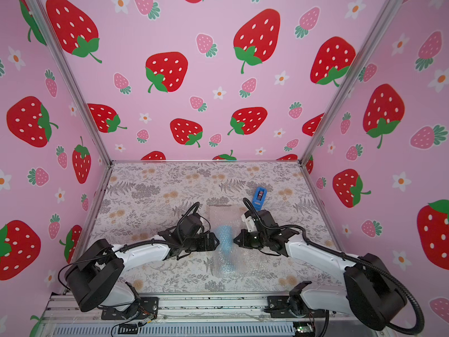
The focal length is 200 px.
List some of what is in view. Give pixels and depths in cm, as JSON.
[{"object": "aluminium rail frame", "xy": [188, 307], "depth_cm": 77.0}]
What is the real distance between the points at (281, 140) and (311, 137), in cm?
16.0
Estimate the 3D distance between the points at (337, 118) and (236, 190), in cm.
60.1
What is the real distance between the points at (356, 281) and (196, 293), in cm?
54.9
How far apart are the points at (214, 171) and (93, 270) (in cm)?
84.2
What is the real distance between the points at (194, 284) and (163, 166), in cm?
67.1
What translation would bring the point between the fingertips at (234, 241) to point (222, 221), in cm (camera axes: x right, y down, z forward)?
-4.6, -7.9, 2.6
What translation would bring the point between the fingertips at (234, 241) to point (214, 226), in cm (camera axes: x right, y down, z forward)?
-8.3, -5.6, 2.0
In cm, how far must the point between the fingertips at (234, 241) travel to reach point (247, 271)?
13.0
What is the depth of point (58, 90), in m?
0.822
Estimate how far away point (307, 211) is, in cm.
102.8
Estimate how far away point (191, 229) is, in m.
0.668
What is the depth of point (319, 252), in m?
0.527
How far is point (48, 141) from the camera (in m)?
0.770
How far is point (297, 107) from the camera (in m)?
1.016
